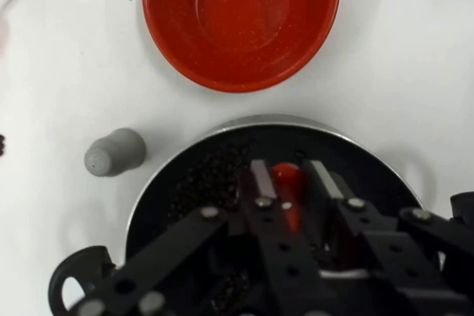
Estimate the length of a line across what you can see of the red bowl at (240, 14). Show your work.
Actual size ≈ 15.0 cm
Edges: (148, 26), (330, 26)
Size in pixels = 330 − 148 = 182 px
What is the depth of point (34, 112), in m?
0.421
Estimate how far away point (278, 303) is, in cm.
8.0
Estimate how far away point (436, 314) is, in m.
0.075
